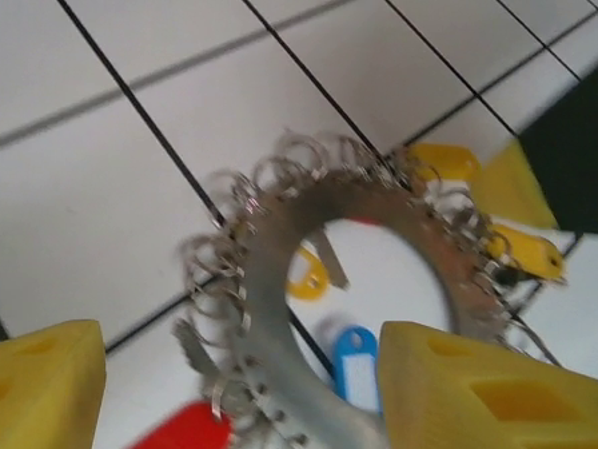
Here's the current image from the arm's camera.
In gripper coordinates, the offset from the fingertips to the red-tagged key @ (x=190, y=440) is 1.8 centimetres to the left, 10.7 centimetres down and 5.6 centimetres forward.
